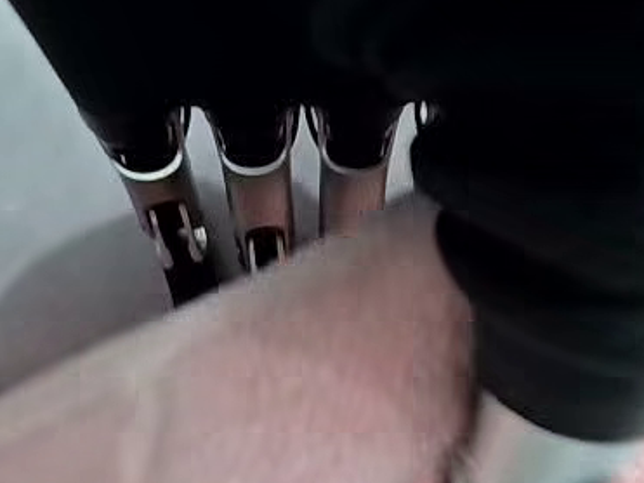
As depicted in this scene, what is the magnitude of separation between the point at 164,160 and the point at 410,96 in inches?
3.45

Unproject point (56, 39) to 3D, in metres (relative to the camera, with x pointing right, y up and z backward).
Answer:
(-0.037, 0.027, -0.080)

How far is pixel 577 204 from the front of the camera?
0.043 m

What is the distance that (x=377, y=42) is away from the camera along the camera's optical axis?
0.075 m

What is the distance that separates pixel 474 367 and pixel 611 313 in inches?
1.14

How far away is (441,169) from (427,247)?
0.120ft

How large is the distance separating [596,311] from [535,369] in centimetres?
1.2

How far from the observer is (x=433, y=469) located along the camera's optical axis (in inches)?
3.73

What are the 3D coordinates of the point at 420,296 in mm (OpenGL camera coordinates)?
(18, -10, -99)

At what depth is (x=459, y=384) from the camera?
0.253 feet

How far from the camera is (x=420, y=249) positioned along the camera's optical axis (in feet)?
0.322

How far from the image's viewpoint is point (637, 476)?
77mm

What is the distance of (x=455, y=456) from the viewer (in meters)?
0.083

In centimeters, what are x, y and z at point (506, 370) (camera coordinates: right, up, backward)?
(2.1, -1.5, -6.0)

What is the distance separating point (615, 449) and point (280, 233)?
0.362ft

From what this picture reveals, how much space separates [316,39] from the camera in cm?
7.6

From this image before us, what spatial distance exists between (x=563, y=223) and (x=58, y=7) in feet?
0.200

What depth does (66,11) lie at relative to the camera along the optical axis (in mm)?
69
